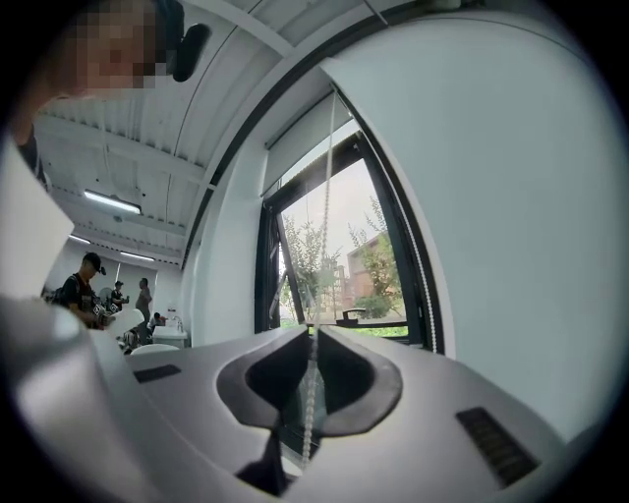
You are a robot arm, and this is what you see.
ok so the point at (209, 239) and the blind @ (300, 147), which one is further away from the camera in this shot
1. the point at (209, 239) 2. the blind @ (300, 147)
1
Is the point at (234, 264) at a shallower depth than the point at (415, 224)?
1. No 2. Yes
1
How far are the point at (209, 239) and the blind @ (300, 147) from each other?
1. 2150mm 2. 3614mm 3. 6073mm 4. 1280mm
4
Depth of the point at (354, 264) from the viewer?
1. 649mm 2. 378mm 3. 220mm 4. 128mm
1
